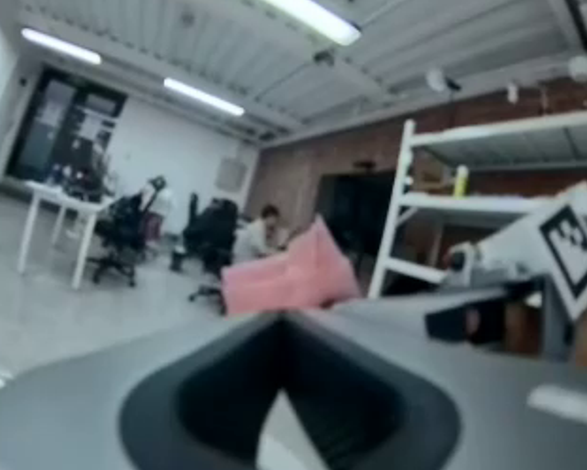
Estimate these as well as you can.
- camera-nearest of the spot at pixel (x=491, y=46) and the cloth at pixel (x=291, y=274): The cloth at pixel (x=291, y=274).
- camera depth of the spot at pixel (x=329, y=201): 2.75 m.
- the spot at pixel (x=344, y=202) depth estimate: 2.56 m.
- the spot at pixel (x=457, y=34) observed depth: 1.74 m.
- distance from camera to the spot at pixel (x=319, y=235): 0.17 m.
